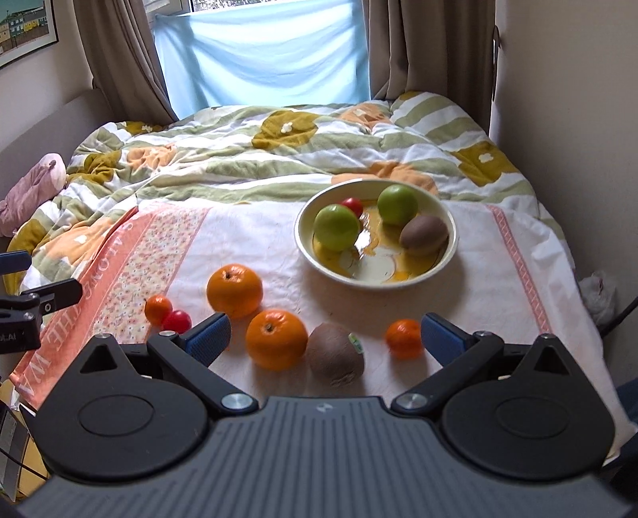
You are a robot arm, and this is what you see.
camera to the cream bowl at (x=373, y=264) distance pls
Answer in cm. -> Estimated at 34.2 cm.
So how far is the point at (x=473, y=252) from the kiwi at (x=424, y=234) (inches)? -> 3.3 in or so.
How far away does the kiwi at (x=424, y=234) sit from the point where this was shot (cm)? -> Estimated at 32.4 cm.
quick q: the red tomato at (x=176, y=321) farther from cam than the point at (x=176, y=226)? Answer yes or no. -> no
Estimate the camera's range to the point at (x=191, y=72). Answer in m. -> 1.351 m, roughly.
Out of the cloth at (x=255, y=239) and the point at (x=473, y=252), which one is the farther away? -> Looks like the cloth at (x=255, y=239).
